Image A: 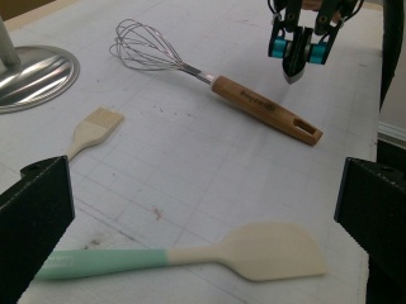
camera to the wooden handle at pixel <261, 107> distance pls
28.3 centimetres
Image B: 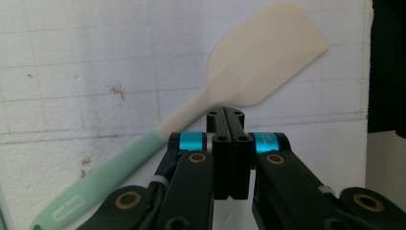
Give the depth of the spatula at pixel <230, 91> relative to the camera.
12.0 centimetres
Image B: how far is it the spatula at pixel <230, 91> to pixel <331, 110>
6.1 centimetres
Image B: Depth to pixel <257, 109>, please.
12.2 centimetres
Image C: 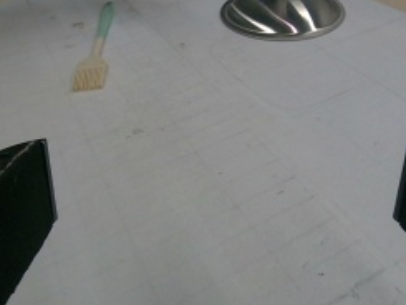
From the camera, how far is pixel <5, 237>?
6.9 centimetres
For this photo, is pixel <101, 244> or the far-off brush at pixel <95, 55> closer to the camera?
pixel <101, 244>
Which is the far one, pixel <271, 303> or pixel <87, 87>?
pixel <87, 87>
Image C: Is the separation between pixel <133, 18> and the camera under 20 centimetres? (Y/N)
N
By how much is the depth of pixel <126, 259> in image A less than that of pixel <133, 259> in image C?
3.9 centimetres
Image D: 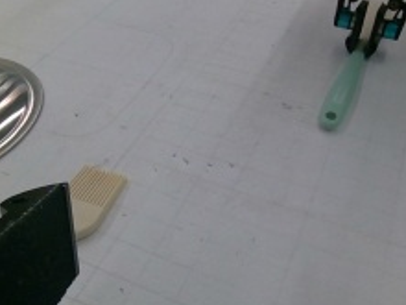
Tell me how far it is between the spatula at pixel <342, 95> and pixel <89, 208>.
19.8 centimetres
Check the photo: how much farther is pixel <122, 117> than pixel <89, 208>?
6.2 centimetres
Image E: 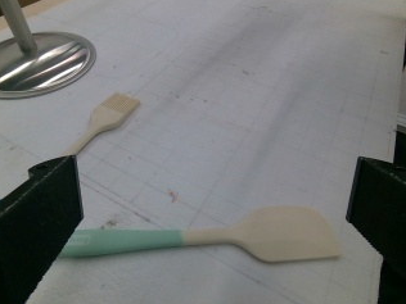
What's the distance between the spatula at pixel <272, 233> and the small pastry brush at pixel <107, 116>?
17.9 centimetres
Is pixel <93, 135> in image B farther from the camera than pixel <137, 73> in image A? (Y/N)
N
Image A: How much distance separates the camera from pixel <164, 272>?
17.9 centimetres
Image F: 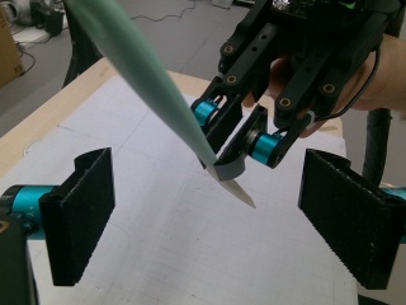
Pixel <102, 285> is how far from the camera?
30.7 centimetres
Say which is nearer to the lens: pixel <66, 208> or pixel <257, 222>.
pixel <66, 208>
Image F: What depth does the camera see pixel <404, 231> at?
7.1 centimetres
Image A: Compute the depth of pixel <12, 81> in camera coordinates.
29.3 centimetres
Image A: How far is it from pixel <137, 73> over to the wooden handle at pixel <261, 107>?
15.9 centimetres
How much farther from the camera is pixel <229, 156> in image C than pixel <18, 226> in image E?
21.2 centimetres
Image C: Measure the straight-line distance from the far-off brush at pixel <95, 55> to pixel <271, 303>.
31.5 centimetres
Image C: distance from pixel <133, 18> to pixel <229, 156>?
27.3 centimetres
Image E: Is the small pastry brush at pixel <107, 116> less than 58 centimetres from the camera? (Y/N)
Y
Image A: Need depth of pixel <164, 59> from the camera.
36.3 centimetres
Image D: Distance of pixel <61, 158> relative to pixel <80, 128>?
2.9 centimetres
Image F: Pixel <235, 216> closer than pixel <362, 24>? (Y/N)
N
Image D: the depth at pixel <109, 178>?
25.5 centimetres
